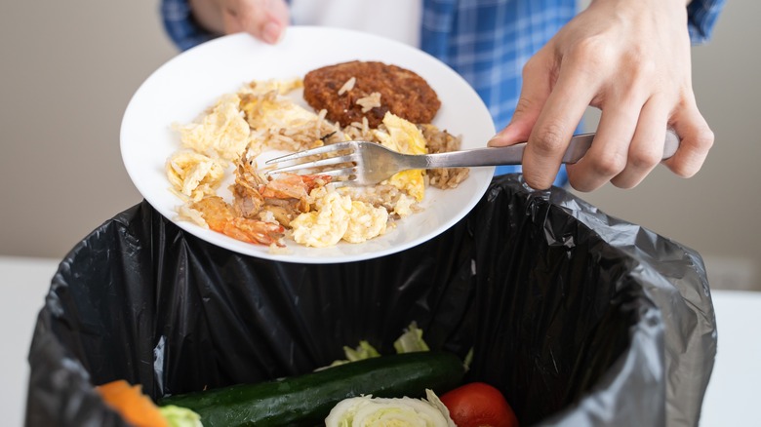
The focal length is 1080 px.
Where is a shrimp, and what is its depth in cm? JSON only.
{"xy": [237, 223], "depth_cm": 49.1}
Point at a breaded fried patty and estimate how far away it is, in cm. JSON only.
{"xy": [363, 90], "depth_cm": 57.4}
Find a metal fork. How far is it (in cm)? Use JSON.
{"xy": [391, 161], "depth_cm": 52.0}
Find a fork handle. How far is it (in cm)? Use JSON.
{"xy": [516, 154], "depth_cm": 50.2}
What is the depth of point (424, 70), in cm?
59.5
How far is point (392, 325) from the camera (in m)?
0.565
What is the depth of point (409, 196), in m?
0.524
